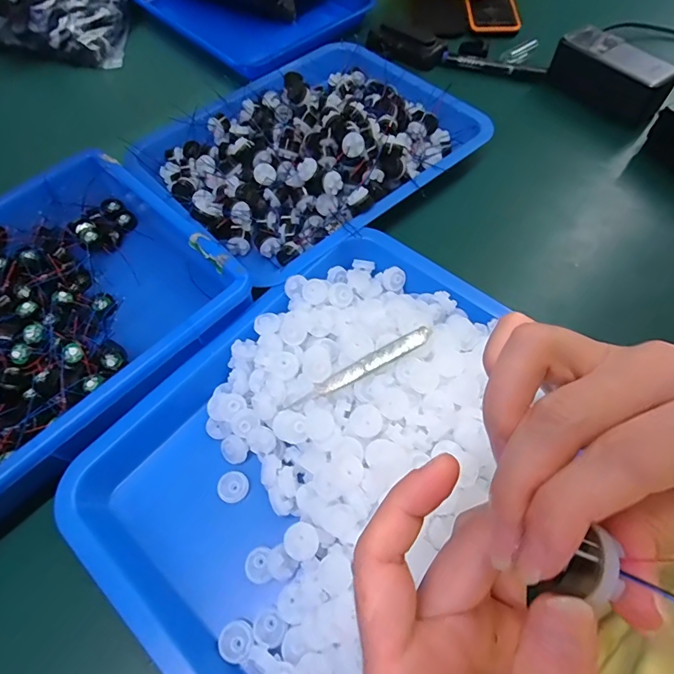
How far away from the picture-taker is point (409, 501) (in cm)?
14.5

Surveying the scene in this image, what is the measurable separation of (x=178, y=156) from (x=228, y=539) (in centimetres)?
38.3

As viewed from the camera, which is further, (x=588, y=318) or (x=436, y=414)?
(x=588, y=318)

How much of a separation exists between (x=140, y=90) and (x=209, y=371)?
0.47 metres

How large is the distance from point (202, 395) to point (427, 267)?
21.6cm

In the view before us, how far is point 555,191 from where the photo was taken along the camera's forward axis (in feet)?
1.48

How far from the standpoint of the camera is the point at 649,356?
0.14 m

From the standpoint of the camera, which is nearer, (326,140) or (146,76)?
(326,140)

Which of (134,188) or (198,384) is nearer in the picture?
(198,384)

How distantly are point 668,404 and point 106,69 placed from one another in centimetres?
73.8

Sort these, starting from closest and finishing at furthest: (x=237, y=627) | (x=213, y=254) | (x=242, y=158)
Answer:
(x=237, y=627), (x=213, y=254), (x=242, y=158)

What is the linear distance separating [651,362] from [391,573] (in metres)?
0.11

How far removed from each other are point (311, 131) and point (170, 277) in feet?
0.67

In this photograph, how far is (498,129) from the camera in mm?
508

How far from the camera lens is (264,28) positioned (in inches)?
24.76

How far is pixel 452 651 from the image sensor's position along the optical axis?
137 mm

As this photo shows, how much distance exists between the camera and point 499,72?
0.55 m

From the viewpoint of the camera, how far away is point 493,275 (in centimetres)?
41.6

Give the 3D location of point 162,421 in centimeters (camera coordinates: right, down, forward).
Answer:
(-13.7, 6.6, 34.1)

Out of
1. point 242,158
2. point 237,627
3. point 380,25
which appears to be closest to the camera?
point 237,627

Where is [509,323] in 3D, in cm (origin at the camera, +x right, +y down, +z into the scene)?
(6.8, -0.5, 17.2)

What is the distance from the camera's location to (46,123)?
2.051 feet

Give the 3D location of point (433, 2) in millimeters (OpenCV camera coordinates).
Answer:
(141, -487, 636)
